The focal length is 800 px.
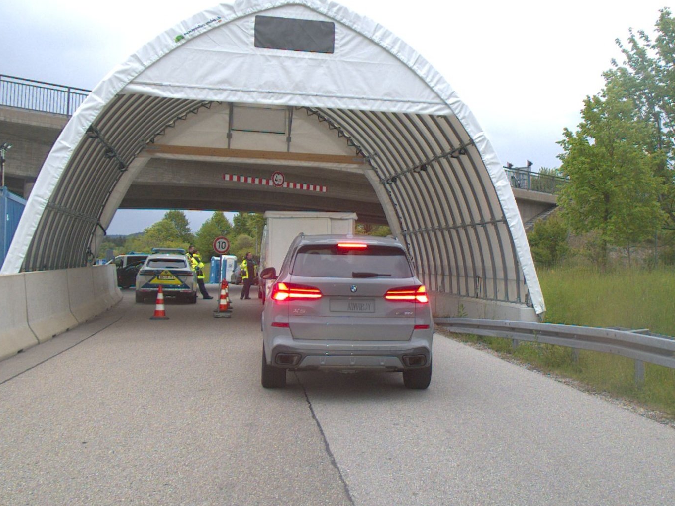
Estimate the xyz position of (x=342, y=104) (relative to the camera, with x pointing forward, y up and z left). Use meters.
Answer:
(16.21, 2.88, -0.11)

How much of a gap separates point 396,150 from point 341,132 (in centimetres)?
355

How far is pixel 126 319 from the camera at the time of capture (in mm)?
18956

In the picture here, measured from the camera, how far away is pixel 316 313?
8543 mm

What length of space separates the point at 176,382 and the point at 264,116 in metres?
17.3

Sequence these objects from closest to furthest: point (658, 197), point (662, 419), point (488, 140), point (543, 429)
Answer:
point (543, 429) < point (662, 419) < point (488, 140) < point (658, 197)

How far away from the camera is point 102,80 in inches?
605

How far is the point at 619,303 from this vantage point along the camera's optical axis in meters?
15.3

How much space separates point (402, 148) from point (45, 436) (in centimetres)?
1693

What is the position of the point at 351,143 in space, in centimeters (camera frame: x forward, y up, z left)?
(2647, 346, -46)

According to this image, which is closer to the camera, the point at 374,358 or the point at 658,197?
the point at 374,358

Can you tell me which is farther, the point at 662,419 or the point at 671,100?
the point at 671,100

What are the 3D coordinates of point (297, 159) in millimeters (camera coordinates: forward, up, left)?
(26074, 2902, 1303)

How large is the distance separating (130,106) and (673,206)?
22.2 m

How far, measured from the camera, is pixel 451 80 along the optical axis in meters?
16.7

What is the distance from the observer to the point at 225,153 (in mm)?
25617

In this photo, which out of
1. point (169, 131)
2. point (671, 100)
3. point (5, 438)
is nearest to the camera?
point (5, 438)

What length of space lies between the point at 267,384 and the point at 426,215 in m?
15.2

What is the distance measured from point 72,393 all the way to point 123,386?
656 mm

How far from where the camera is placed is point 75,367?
1095 centimetres

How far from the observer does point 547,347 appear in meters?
11.9

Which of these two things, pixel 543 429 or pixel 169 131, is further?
pixel 169 131

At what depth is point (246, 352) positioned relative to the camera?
502 inches
